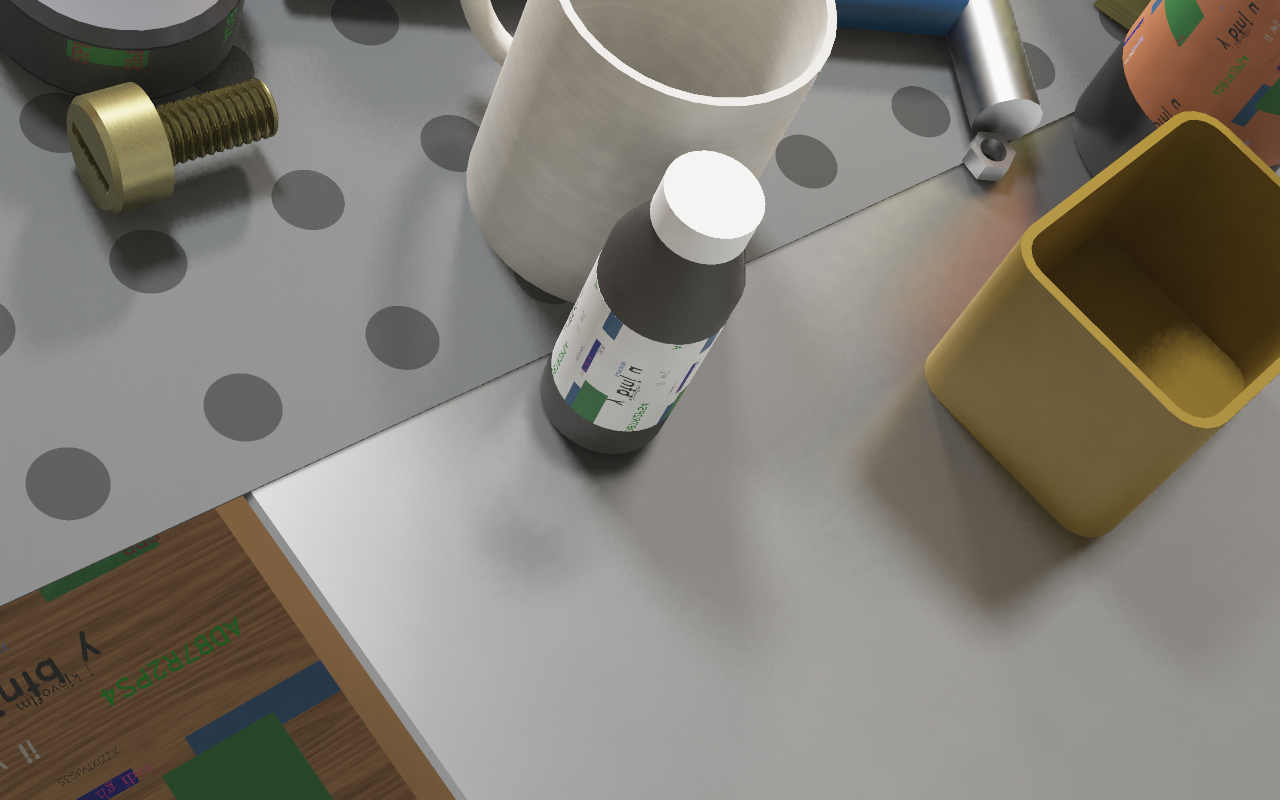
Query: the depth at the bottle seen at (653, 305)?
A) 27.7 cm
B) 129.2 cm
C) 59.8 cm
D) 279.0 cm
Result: C)
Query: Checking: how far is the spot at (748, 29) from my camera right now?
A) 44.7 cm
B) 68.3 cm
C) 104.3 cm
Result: B)
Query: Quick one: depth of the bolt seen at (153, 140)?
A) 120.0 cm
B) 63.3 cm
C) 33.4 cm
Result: B)
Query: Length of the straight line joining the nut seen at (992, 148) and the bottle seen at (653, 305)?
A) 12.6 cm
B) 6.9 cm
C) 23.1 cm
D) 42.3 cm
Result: C)
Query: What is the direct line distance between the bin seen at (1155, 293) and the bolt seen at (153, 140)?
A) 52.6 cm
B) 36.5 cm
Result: B)
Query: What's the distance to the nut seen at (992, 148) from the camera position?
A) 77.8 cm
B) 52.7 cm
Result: A)
